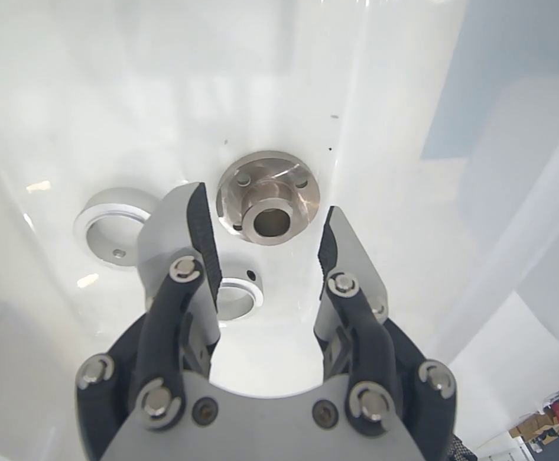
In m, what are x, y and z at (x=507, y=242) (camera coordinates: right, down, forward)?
(0.175, 0.009, 0.219)

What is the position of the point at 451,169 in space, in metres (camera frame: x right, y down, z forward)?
(0.101, -0.035, 0.166)

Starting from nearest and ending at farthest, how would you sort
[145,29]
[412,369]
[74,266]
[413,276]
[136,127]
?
1. [412,369]
2. [145,29]
3. [136,127]
4. [74,266]
5. [413,276]

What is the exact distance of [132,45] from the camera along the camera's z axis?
10.4 centimetres

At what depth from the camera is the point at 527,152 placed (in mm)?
168

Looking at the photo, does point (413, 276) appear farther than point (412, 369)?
Yes

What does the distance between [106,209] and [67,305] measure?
10.8cm

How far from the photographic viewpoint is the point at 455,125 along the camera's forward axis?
0.148 metres

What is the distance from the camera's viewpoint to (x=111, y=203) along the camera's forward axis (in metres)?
0.132

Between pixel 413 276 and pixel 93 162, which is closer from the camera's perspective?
pixel 93 162

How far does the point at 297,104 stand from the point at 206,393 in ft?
0.388

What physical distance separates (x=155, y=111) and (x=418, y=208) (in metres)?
0.161

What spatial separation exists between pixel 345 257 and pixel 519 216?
7.13 inches

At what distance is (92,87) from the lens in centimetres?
11.0

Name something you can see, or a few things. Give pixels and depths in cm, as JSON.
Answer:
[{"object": "brownish metal flanged hub", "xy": [268, 203], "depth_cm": 13.0}]

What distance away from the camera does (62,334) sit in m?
0.211

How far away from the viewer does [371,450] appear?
56 mm

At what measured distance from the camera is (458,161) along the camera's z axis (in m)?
0.163
